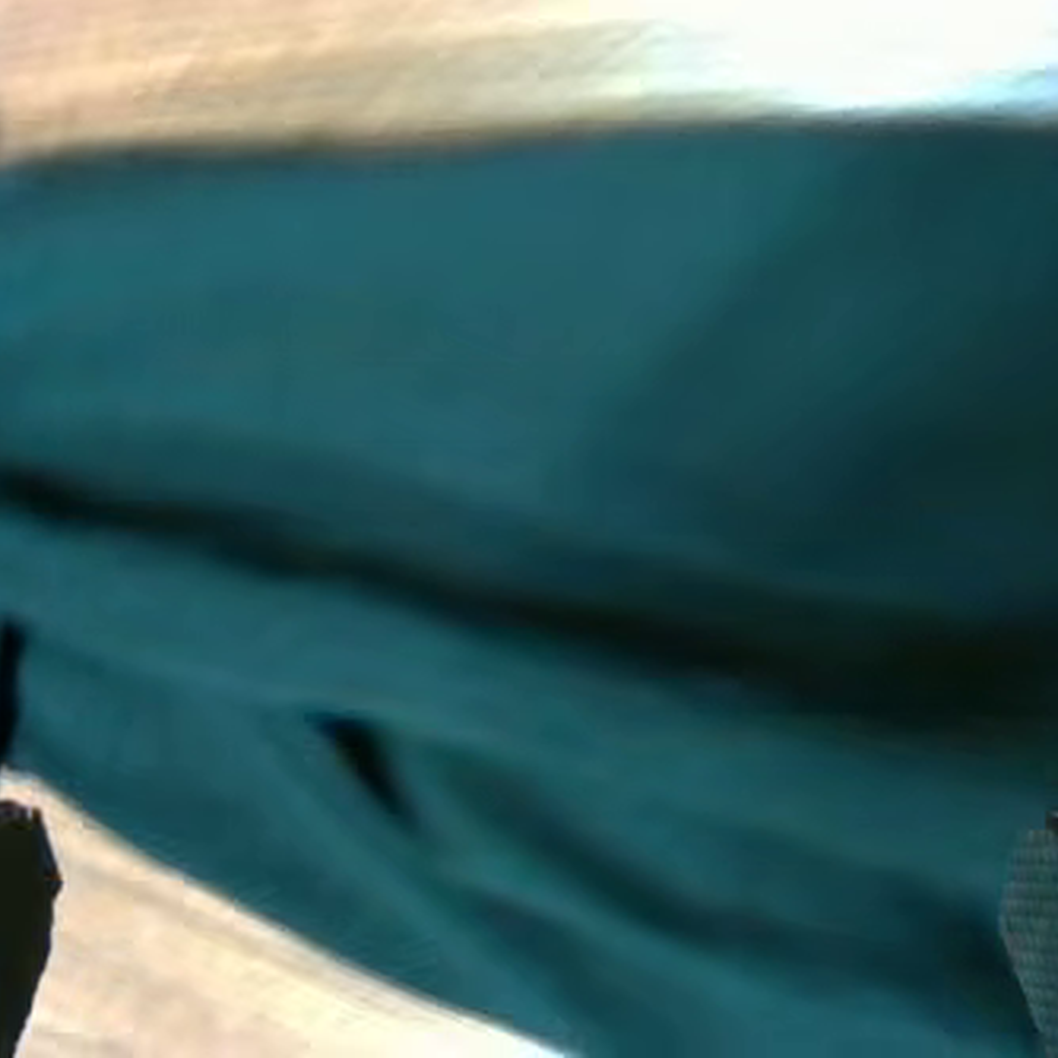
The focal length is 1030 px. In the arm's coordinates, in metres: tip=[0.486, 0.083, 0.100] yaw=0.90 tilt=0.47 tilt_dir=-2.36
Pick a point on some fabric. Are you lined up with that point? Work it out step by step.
Fabric: at (730, 394)
Where the gripper would land: (790, 503)
Gap right in the image ≈ -0.012 m
Gap up in the image ≈ 0.017 m
Image right, in the arm's axes = (cos(yaw), sin(yaw)) = (cos(0.90), sin(0.90)) = (0.622, 0.783)
Image up, in the arm's axes = (-sin(yaw), cos(yaw)) = (-0.783, 0.622)
Move = gap right × image right + gap up × image up = -0.012 × (0.622, 0.783) + 0.017 × (-0.783, 0.622) = (-0.021, 0.001) m
Goal = tip + move = (0.486, 0.083) + (-0.021, 0.001) = (0.465, 0.084) m
Distance to move = √((-0.021)² + 0.001²) = 0.021 m
Lined up (within 0.02 m)? 0.021 ≥ 0.02, so no
